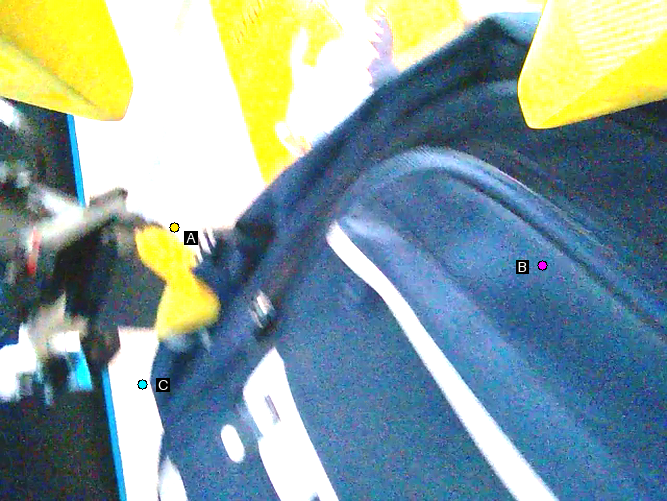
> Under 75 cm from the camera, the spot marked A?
Yes
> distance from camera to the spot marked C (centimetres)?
47.4
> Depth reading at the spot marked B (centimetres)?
11.4
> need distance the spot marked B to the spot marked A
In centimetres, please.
33.9
